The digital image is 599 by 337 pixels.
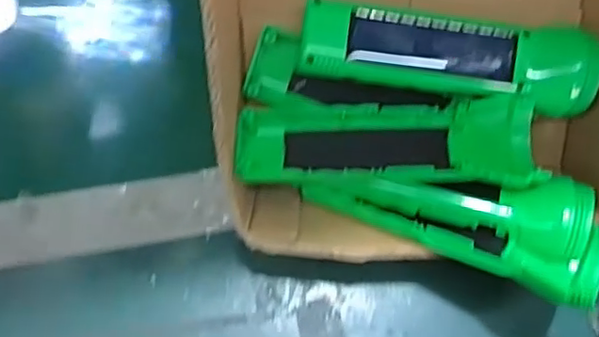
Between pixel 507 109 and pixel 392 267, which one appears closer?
pixel 507 109

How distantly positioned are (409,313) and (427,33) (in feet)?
0.545

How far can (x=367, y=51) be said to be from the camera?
0.332m

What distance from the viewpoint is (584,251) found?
1.042ft

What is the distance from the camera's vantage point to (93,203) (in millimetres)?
389

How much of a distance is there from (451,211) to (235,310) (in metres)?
0.144

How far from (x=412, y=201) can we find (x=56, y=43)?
29.0 cm

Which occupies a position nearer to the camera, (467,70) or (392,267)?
(467,70)

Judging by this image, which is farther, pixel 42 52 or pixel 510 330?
pixel 42 52

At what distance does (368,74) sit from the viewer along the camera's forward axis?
0.335m

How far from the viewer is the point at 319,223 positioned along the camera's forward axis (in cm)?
35.0

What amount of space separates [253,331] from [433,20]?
211 millimetres

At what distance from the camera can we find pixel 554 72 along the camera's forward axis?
334 millimetres

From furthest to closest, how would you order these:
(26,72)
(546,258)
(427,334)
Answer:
(26,72) > (427,334) > (546,258)

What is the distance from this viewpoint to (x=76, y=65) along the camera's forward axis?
0.466m

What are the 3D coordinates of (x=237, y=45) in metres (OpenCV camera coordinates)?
(-0.036, -0.072, 0.357)

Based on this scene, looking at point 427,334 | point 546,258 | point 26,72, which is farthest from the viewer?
point 26,72

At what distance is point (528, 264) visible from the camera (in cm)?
33.0

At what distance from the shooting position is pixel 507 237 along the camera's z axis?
1.083ft

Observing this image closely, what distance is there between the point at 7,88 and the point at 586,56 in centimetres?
38.7

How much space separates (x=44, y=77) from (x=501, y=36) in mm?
325

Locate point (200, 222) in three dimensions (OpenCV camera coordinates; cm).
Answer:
(-6.3, 3.5, 39.2)

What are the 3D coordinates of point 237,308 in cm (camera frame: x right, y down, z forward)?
(-3.8, 8.6, 37.8)
